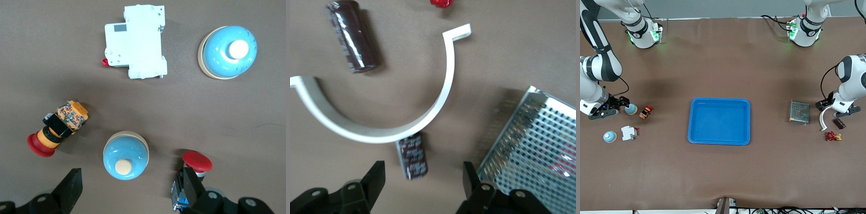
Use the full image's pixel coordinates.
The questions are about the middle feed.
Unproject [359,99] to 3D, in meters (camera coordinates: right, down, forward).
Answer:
(-0.085, -0.010, 0.196)

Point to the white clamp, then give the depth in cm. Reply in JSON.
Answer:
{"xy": [379, 129], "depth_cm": 20.2}

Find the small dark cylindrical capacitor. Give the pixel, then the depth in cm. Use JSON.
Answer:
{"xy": [412, 157], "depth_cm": 18.6}

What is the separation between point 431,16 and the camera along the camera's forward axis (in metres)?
0.173

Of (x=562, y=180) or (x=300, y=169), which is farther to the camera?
(x=300, y=169)

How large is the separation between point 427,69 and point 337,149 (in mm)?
147

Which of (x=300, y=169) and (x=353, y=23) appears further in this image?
(x=300, y=169)

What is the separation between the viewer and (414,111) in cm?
19.7

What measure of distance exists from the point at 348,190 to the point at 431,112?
0.321ft

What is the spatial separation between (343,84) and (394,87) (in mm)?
57

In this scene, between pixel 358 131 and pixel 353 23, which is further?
pixel 358 131

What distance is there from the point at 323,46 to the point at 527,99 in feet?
0.739

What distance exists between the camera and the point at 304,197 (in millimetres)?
99

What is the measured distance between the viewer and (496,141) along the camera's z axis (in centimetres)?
20.1

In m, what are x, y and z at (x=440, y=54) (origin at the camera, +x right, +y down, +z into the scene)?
(0.006, -0.057, 0.181)

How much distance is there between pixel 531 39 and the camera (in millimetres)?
174

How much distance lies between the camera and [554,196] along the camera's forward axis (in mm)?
176

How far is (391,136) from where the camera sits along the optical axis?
18.3 centimetres

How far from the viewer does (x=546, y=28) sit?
171 millimetres
